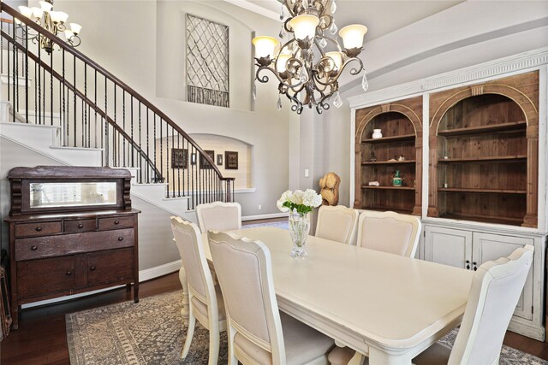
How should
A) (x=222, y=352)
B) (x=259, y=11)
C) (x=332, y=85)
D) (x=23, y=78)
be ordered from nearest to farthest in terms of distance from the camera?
1. (x=222, y=352)
2. (x=332, y=85)
3. (x=23, y=78)
4. (x=259, y=11)

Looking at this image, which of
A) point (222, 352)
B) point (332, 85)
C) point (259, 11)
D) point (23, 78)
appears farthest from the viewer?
point (259, 11)

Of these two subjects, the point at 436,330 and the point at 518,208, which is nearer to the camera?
the point at 436,330

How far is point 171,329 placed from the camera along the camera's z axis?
2.49 m

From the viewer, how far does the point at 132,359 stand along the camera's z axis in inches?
82.0

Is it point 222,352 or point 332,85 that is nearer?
point 222,352

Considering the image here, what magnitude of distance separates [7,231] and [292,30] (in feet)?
10.4

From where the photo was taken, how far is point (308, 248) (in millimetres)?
2266

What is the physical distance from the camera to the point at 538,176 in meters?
2.43

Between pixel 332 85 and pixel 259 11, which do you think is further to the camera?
pixel 259 11

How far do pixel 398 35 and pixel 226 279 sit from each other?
3476 millimetres

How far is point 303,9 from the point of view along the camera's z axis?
7.83 feet

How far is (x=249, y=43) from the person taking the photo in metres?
7.93

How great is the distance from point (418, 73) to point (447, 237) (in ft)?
6.34

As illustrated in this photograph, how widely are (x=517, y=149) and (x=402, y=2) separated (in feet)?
6.91

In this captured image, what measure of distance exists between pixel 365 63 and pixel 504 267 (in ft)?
11.4

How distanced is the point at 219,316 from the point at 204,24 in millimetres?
7231

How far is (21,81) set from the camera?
444cm

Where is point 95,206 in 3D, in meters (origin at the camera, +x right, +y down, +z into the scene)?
(-1.89, 0.25, 3.13)

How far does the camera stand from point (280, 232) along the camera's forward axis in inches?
115

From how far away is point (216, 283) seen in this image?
95.0 inches

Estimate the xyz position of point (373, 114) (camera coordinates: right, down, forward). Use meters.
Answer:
(1.24, -0.85, 3.70)

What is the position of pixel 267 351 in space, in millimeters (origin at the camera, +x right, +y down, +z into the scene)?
(-29, 778, 1360)
